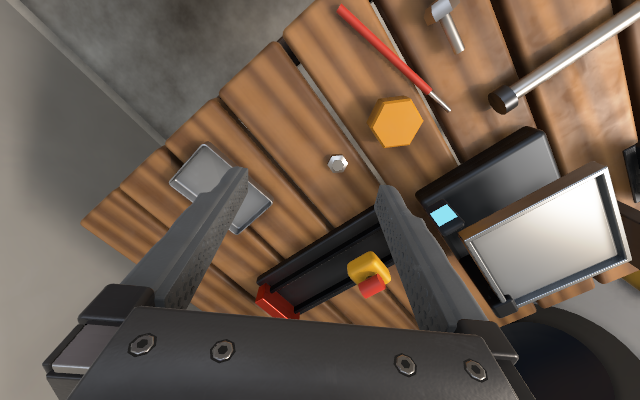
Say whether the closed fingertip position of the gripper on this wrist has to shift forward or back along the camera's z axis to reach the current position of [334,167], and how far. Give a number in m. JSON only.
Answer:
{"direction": "forward", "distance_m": 0.219}

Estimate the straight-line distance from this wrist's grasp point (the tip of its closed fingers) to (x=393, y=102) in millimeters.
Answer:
216

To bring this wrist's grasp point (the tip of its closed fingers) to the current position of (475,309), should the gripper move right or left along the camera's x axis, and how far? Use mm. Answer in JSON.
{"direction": "right", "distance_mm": 53}

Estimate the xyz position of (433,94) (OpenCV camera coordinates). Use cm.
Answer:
(14.7, -13.7, 34.6)

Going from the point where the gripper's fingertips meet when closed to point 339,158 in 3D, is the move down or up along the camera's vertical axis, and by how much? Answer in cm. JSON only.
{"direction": "up", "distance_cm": 5.2}

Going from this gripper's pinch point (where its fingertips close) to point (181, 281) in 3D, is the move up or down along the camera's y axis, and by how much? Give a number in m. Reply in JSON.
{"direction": "down", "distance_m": 0.033}

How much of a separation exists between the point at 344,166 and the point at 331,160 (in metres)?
0.021

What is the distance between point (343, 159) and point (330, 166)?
0.070 ft

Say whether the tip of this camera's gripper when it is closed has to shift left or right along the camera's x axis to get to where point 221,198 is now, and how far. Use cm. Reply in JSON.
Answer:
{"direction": "left", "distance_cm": 4.2}

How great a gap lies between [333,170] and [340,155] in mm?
24

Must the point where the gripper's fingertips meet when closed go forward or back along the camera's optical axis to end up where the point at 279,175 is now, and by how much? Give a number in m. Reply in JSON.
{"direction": "forward", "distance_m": 0.241}

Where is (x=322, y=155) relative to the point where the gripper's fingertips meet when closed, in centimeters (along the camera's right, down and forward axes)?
(0.8, -5.8, 22.4)

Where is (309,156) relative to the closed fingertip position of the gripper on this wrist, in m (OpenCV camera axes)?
(-0.011, -0.057, 0.224)

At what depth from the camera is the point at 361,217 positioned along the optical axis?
16.82 inches

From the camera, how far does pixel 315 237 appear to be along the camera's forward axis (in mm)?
461

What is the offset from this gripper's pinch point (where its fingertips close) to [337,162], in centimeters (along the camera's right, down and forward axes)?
(2.9, -4.7, 21.5)

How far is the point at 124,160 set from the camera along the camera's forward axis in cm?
90.6

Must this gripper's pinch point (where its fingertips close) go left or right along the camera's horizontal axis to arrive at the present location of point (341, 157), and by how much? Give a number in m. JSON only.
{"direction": "right", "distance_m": 0.035}

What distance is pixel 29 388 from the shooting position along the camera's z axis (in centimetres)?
46.5

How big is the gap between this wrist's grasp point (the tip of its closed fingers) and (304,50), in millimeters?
239
